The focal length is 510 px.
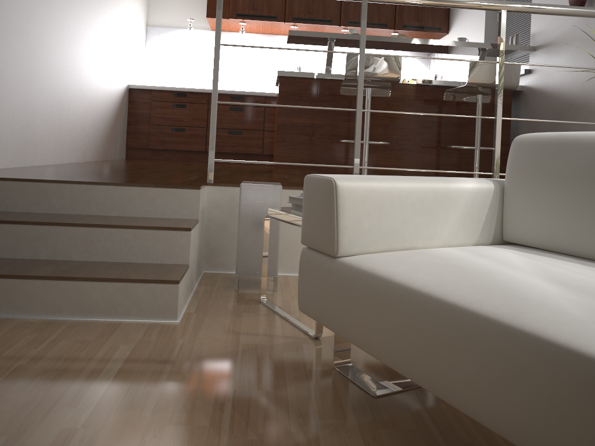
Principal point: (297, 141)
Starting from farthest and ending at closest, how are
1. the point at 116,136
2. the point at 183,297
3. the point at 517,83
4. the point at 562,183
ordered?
the point at 116,136
the point at 517,83
the point at 183,297
the point at 562,183

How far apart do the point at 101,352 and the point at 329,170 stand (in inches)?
101

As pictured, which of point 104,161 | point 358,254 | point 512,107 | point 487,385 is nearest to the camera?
point 487,385

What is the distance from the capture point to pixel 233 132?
18.3ft

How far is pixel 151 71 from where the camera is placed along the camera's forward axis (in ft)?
20.1

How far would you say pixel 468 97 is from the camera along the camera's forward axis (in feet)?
12.4

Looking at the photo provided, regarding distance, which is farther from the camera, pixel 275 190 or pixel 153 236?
pixel 275 190

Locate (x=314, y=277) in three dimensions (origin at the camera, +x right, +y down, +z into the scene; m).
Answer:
(0.05, 0.36, 1.36)

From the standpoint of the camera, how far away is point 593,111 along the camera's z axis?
3.14m

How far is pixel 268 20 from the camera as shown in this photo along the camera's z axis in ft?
18.4

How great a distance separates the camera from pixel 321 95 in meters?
3.92

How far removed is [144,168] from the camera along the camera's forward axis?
3.66m

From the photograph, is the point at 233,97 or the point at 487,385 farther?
the point at 233,97

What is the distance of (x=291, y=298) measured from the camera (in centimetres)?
220

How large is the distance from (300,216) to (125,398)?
823 mm

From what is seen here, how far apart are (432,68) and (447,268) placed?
5421mm

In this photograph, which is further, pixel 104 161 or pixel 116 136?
pixel 116 136

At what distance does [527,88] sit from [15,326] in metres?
3.68

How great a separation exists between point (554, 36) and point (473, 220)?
2.65 m

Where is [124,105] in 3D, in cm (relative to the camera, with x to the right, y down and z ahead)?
(-182, -38, 537)

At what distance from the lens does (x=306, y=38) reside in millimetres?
3822

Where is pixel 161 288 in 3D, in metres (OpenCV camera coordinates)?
(-0.49, 0.53, 1.83)

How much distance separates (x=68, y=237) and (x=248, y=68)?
171 inches
